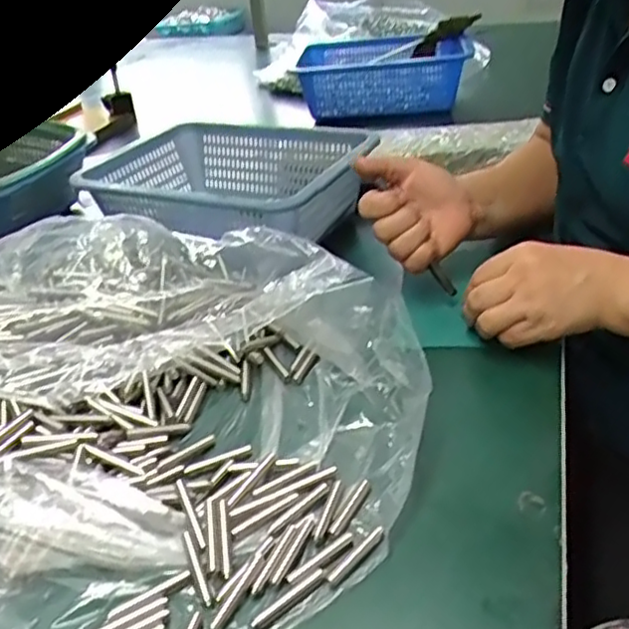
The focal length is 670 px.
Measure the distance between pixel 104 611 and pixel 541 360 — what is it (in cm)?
36.5

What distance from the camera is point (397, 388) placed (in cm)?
49.4

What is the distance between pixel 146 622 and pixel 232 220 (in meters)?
0.42

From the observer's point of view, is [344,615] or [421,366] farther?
[421,366]

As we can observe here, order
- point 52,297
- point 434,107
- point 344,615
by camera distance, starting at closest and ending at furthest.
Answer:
point 344,615 → point 52,297 → point 434,107

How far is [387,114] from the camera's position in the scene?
119.0cm

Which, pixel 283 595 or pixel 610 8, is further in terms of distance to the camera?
pixel 610 8

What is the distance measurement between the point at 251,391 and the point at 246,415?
0.03 meters

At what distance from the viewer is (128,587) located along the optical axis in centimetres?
38.8

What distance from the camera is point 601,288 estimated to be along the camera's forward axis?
515mm

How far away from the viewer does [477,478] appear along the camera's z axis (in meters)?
0.44

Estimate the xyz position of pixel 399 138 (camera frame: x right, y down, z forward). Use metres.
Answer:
(0.125, -0.257, 0.978)

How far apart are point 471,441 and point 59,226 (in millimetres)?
407

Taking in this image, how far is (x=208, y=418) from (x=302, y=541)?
15.2cm

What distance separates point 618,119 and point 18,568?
0.55m

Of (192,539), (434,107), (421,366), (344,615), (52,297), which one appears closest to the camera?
(344,615)

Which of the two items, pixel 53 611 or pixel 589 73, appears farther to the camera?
pixel 589 73

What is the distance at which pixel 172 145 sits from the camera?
2.931ft

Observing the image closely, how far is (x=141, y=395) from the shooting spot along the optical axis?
519mm

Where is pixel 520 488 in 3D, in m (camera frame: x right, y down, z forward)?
(0.132, 0.111, 0.429)

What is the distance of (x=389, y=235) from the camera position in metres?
0.60

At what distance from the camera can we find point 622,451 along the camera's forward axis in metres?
0.60

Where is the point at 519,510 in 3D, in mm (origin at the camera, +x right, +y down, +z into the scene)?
(127, 122, 416)
